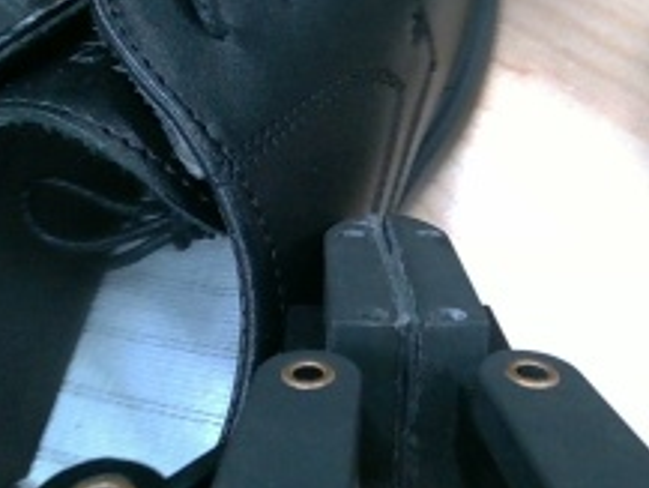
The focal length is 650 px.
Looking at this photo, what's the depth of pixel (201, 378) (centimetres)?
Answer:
18.1cm
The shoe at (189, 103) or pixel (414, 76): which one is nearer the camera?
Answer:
The shoe at (189, 103)
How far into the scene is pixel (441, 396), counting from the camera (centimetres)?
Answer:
8.2cm
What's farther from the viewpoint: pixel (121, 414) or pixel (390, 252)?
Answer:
Pixel (121, 414)
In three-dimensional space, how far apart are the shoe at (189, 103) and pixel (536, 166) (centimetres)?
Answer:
12.0cm
